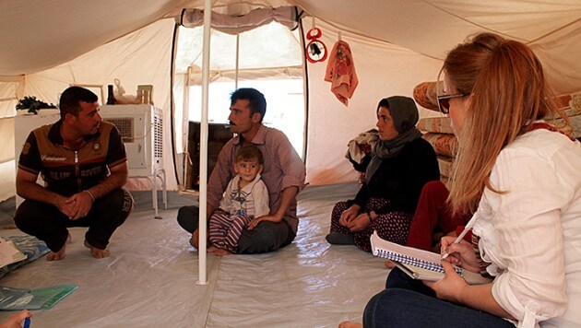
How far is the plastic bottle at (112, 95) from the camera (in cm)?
374.2
